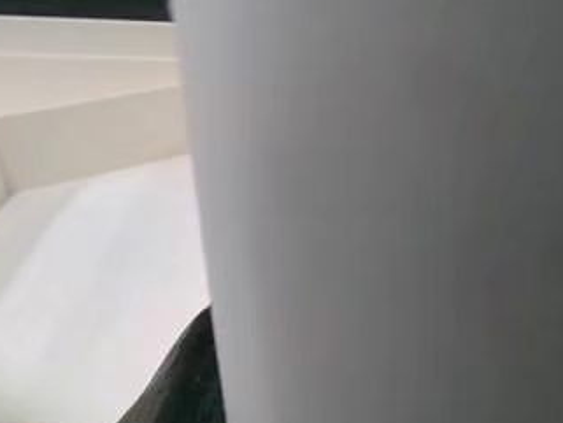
Input: Let me check the distance from the spot at x=437, y=114 to the held leg at pixel x=509, y=209.
Output: Approximately 0.3 inches
Input: Let me check the distance from the spot at x=513, y=243 to the spot at x=28, y=223.
Output: Approximately 13.3 inches
Input: Let me check the distance from the spot at x=328, y=304 to the spot at x=72, y=343.
Output: Approximately 9.9 inches
Input: Let me check the distance from the spot at x=195, y=408 to the spot at x=114, y=204.
Output: Approximately 12.0 inches
Input: So which is further, the spot at x=437, y=114 or the spot at x=114, y=204?
Output: The spot at x=114, y=204
